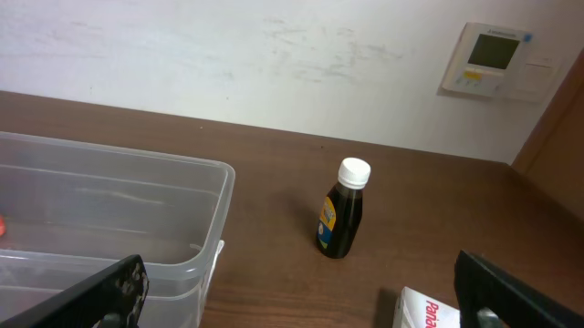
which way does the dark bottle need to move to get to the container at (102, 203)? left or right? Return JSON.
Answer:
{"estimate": "left"}
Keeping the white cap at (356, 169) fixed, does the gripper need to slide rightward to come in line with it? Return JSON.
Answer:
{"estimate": true}
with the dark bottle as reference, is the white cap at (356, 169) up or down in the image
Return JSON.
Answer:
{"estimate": "up"}
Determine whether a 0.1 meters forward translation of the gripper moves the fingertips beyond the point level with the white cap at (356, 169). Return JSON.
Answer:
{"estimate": false}
